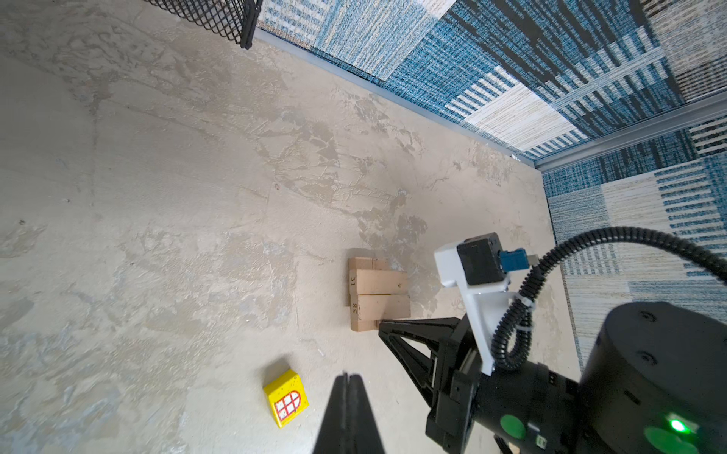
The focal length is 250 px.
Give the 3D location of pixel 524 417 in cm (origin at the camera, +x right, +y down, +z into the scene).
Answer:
(12.0, 12.7, 17.3)

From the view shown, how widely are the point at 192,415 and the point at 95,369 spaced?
7.4 centimetres

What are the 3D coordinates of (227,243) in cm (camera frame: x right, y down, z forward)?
(-11.3, 2.2, 23.7)

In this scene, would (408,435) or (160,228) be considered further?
(408,435)

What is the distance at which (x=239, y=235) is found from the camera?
0.799ft

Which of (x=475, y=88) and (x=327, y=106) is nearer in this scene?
(x=327, y=106)

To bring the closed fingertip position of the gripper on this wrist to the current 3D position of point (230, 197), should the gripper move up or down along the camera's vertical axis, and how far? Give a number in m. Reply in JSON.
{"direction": "up", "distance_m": 0.070}

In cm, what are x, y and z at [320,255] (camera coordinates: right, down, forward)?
(-3.3, 3.8, 28.5)

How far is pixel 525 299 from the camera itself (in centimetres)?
17.7

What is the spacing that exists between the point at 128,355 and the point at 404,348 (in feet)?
0.76

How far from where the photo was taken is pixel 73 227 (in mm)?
185

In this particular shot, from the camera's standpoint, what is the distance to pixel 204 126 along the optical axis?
24.7 cm

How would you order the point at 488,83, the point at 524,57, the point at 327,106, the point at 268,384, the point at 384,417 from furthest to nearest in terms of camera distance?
the point at 488,83, the point at 524,57, the point at 327,106, the point at 384,417, the point at 268,384

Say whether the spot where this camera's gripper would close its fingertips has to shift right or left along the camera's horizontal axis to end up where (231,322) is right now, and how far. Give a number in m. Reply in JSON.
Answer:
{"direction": "left", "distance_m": 0.103}

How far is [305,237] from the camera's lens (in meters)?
0.28

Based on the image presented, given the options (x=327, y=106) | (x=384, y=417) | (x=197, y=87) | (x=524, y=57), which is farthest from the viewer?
(x=524, y=57)

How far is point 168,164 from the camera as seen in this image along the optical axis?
0.23 meters

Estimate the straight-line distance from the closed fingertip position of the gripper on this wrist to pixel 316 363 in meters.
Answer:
0.19

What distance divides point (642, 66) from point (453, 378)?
584 mm

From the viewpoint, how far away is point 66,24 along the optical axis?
20.6 cm

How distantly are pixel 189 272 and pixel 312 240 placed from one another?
0.387ft

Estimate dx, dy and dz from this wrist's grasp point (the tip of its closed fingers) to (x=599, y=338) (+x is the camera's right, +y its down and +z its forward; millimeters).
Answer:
(138, 10, 45)

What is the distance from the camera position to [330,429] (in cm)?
6.6

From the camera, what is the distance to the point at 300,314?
259mm

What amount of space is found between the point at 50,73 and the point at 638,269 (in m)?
0.96

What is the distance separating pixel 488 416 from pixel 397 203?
24.0 centimetres

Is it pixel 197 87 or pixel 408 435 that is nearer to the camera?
pixel 197 87
